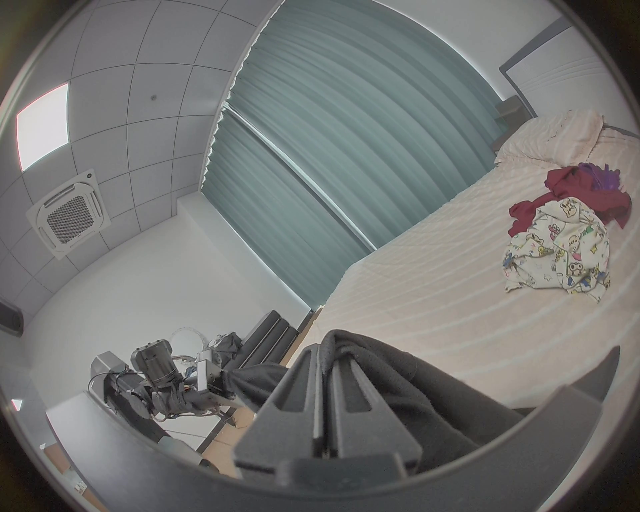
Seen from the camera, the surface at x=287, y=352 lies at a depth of 7.3 feet.
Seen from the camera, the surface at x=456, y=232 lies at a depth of 2.3 feet.
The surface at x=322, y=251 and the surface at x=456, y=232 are 5.1 feet apart.
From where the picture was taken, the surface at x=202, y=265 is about 7.9 feet away.
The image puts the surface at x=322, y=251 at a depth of 6.9 feet.
